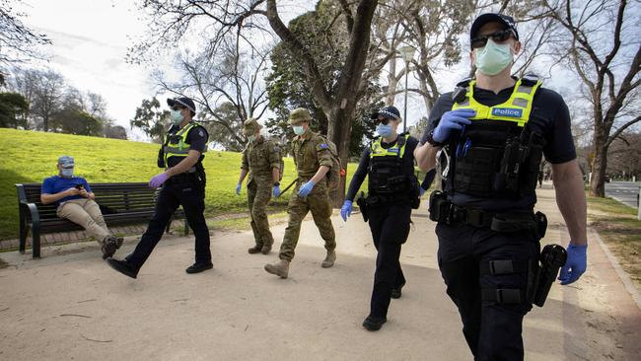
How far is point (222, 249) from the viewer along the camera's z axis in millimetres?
5770

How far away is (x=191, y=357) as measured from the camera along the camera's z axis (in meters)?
2.54

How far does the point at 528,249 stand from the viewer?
5.73ft

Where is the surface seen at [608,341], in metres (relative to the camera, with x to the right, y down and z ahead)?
(2.34, 1.31, 2.95)

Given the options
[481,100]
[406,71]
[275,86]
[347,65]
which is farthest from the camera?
[275,86]

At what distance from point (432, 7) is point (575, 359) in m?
14.9

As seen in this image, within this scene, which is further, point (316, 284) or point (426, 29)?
point (426, 29)

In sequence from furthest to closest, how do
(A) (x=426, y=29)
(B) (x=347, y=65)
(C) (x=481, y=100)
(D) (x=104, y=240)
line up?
(A) (x=426, y=29) → (B) (x=347, y=65) → (D) (x=104, y=240) → (C) (x=481, y=100)

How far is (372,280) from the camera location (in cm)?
442

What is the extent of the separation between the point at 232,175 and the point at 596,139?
19.7 meters

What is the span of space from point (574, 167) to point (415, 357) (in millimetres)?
1656

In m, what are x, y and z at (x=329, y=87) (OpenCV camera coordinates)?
(0.38, -3.83, 14.93)

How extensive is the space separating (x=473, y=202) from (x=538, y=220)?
1.09 feet

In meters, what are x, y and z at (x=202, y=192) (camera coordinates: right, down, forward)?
(-1.45, 0.15, 4.46)

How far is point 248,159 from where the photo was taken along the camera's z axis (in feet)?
18.0

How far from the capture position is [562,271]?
1932 millimetres

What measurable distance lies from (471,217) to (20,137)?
22.6 meters

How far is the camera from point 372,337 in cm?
289

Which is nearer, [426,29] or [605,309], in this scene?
[605,309]

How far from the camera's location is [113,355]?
8.35 feet

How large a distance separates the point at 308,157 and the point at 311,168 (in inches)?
5.8

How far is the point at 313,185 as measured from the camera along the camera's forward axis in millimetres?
4391

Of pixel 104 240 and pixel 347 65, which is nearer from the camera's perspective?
pixel 104 240
